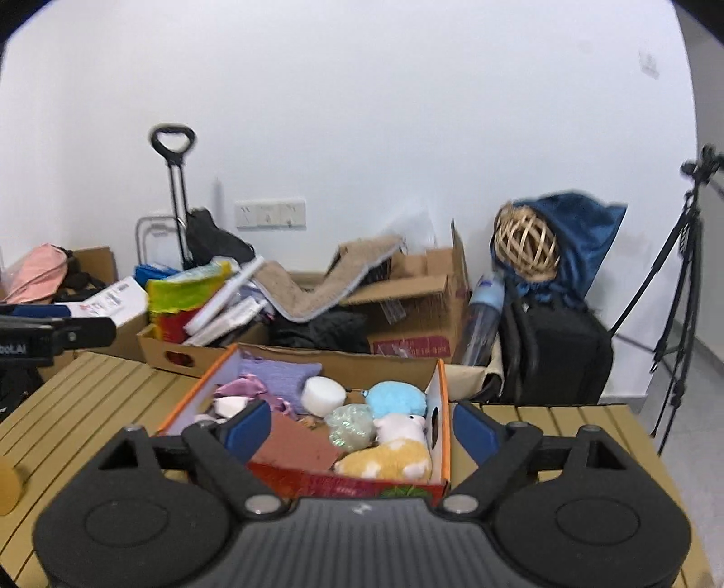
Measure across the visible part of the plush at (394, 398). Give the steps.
Physical size ~ 8.4 cm
Edge pixels: (366, 400), (426, 397)
Size in pixels = sqrt((426 - 366)**2 + (400 - 397)**2) = 60 px
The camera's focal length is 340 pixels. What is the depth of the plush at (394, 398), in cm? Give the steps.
Depth = focal length * physical size / size in pixels = 340 * 8.4 / 60 = 47.6 cm
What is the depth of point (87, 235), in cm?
118.7
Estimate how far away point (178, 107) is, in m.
0.896
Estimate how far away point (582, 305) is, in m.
0.717
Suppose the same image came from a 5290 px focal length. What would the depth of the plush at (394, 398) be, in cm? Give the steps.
Depth = focal length * physical size / size in pixels = 5290 * 8.4 / 60 = 740.6 cm
